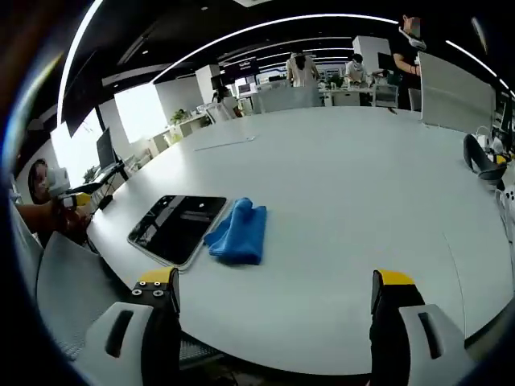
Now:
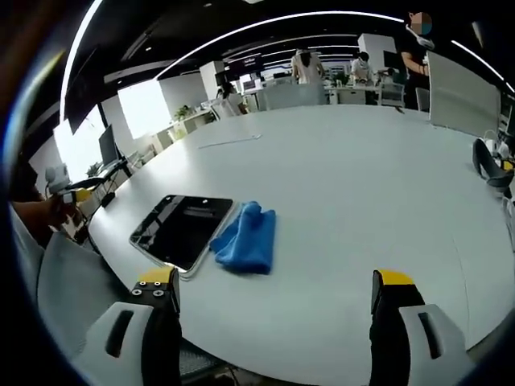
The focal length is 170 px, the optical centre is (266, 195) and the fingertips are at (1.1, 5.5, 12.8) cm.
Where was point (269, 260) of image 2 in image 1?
[259, 250]
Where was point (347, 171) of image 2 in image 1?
[338, 169]
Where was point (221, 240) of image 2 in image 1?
[215, 234]
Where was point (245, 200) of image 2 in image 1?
[238, 197]
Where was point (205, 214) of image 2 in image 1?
[201, 218]
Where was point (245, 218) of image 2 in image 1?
[237, 213]
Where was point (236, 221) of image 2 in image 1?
[229, 217]
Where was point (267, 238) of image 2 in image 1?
[258, 231]
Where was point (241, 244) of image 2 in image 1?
[233, 236]
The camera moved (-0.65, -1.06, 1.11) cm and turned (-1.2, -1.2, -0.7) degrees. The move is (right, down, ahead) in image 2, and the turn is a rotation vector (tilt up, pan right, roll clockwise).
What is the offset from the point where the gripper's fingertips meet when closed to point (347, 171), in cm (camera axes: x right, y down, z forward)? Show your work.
Match in image 1: (338, 169)
Lens distortion: small
Without the rotation = (338, 169) rotated by (1.2, 1.2, 0.7) degrees = (343, 166)
Parallax in y = 166 - 171 = -5 px, too small to triangulate
Estimated depth ~ 30.2 cm
Right of the camera ~ 15.7 cm
Down from the camera ~ -4.7 cm
Offset = (right, down, depth) - fingertips = (15.7, -4.7, 30.2) - (1.1, 5.5, 12.8) = (14.6, -10.2, 17.4) cm
Is that point where the fingertips would close? no
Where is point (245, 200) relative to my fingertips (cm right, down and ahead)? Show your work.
Match in image 1: (238, 197)
Lens distortion: small
Without the rotation = (238, 197) rotated by (1.2, 1.2, 0.7) degrees = (242, 193)
Parallax in y = 193 - 200 = -7 px, too small to triangulate
Estimated depth ~ 29.3 cm
Right of the camera = (x - centre x) * depth / focal length = (245 - 266) * 29.3 / 170 = -3.6 cm
Down from the camera = (y - centre y) * depth / focal length = (200 - 195) * 29.3 / 170 = 0.9 cm
Offset = (right, down, depth) - fingertips = (-3.6, 0.9, 29.3) - (1.1, 5.5, 12.8) = (-4.7, -4.6, 16.5) cm
Is that point where the fingertips would close? no
